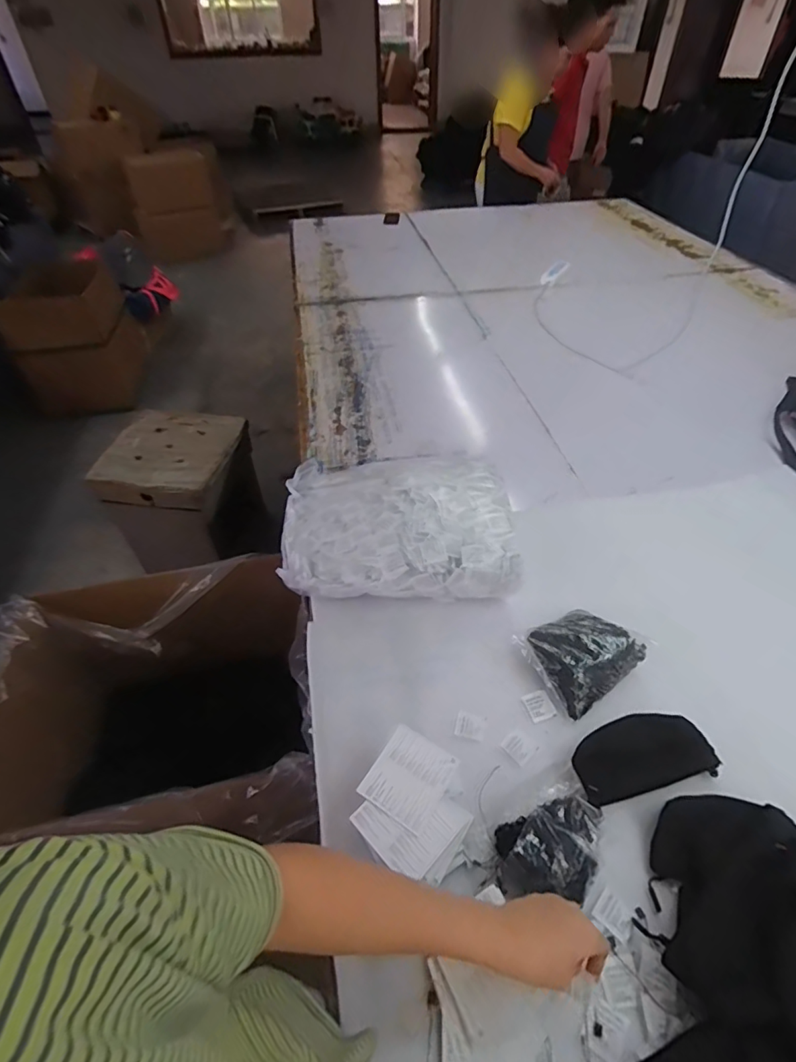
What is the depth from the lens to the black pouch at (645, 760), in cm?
67.2
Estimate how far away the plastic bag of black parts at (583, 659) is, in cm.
77.5
